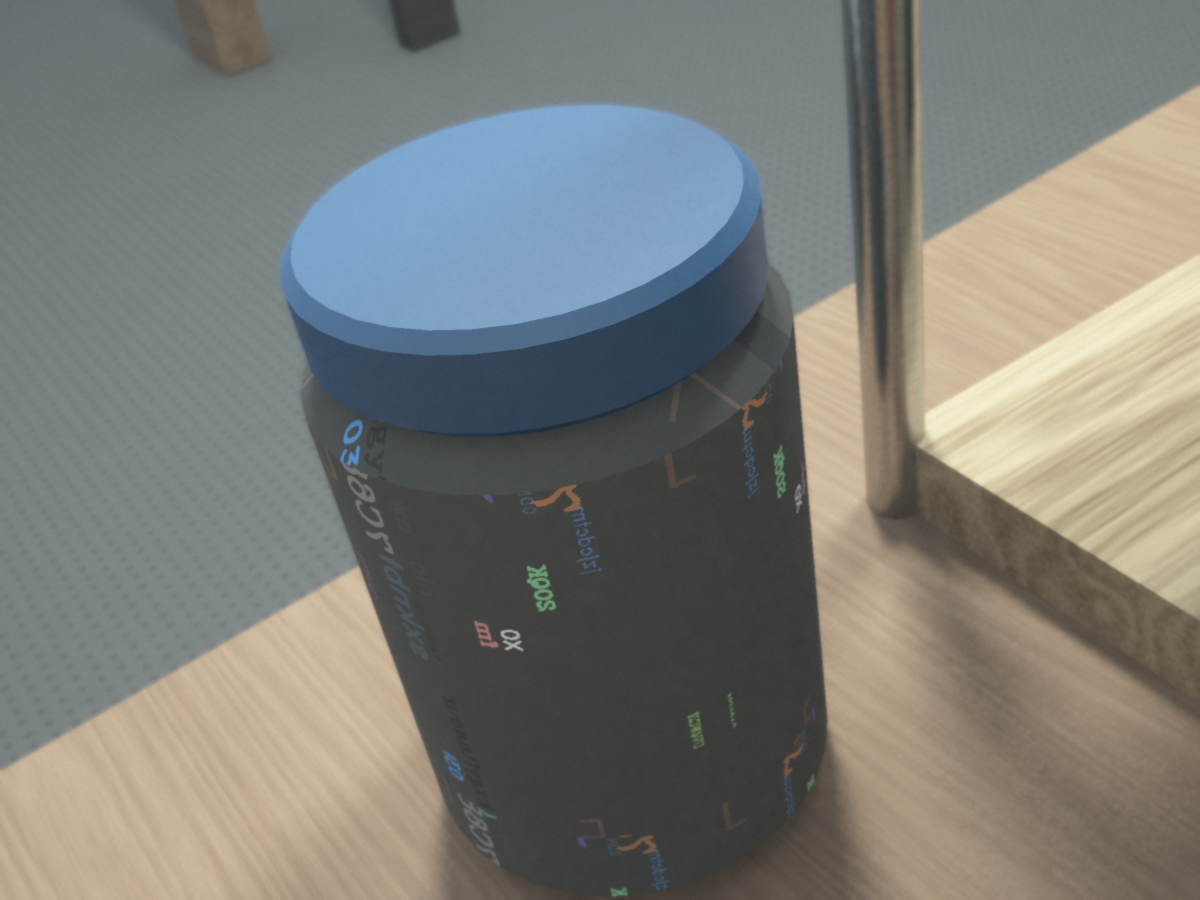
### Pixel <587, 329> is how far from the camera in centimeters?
~14.7cm

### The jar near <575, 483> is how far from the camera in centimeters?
~15.6cm

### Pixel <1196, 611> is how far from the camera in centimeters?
~21.6cm

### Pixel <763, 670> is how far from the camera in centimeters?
~18.8cm

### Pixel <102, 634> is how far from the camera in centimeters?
~123.9cm

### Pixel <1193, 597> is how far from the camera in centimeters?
~21.8cm

